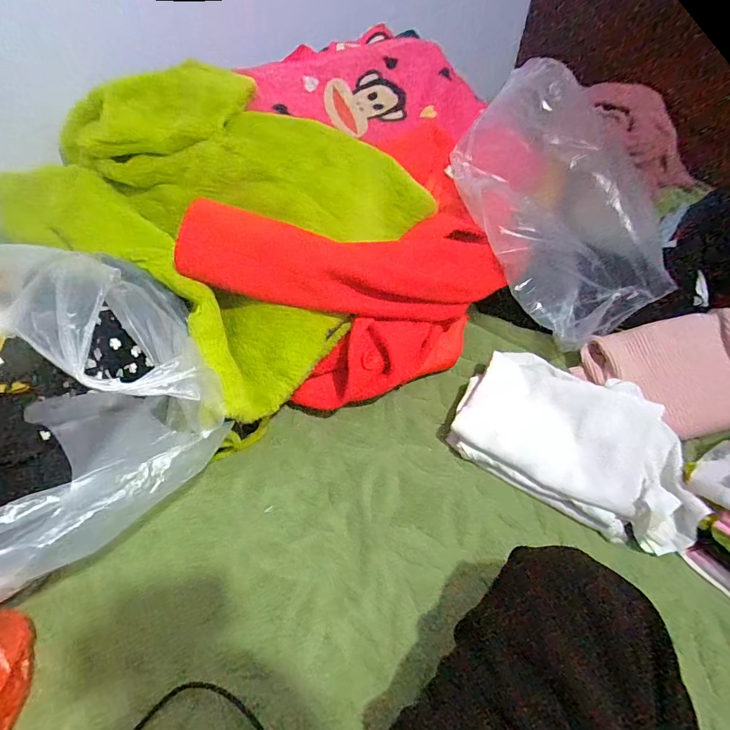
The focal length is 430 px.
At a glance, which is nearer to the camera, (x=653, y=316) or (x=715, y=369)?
(x=715, y=369)

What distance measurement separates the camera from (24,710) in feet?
1.393

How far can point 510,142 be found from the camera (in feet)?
2.222

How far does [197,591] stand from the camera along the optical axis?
50.4 centimetres

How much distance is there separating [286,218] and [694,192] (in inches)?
33.48

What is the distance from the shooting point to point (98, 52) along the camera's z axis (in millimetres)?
1030

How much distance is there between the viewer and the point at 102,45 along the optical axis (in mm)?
1036

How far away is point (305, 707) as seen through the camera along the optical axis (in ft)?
1.455

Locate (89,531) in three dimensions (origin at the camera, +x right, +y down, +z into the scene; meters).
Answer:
(-0.281, 0.169, 0.439)

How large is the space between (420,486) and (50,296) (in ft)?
1.602

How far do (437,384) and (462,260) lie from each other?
8.36 inches

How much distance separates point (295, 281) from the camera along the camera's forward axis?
21.78 inches

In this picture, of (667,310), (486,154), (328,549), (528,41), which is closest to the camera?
(328,549)

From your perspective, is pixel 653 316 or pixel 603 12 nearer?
pixel 653 316

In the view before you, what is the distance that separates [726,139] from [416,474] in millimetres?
802

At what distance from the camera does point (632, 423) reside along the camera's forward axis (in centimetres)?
56.9

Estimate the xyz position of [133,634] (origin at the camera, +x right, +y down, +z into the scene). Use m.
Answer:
(-0.257, 0.298, 0.476)

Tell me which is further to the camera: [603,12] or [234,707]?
[603,12]

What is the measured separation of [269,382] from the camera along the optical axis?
1.819ft

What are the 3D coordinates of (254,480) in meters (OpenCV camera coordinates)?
(-0.154, 0.161, 0.600)

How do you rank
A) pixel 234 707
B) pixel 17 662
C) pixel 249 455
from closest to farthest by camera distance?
pixel 17 662 → pixel 234 707 → pixel 249 455

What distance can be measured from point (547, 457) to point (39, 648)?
636 millimetres

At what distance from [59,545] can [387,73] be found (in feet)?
2.996
